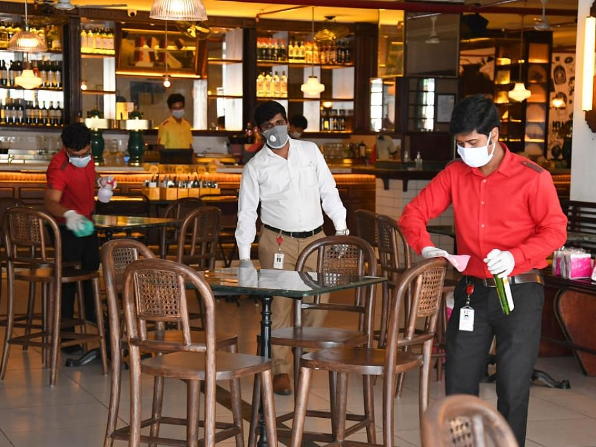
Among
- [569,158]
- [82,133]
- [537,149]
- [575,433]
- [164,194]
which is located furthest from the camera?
[537,149]

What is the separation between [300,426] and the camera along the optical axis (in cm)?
374

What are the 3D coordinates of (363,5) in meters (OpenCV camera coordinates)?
(0.79, -2.64, 12.09)

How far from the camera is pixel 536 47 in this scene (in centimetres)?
1580

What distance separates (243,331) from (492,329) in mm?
4103

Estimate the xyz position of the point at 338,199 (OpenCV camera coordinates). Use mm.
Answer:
(233, -139, 5808)

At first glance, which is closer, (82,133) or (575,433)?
(575,433)

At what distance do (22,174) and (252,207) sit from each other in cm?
601

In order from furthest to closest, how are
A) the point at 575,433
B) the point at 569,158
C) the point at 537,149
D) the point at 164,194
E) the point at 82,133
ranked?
the point at 537,149, the point at 569,158, the point at 164,194, the point at 82,133, the point at 575,433

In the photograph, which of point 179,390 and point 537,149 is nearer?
point 179,390

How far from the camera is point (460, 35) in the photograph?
1282 centimetres

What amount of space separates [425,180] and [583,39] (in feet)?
11.7

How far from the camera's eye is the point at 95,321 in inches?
285

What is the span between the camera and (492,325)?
3.69m

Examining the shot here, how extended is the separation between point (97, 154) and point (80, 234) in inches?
175

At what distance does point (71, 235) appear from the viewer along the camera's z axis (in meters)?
6.72

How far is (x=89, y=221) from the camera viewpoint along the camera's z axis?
6.22 meters

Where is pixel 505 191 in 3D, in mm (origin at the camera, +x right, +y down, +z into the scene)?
(763, -118, 3669)

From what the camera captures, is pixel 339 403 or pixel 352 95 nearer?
pixel 339 403

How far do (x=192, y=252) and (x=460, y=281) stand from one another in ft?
10.2

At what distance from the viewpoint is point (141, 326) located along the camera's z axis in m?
3.71

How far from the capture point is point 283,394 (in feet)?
18.6

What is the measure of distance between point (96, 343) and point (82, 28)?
7.36 metres
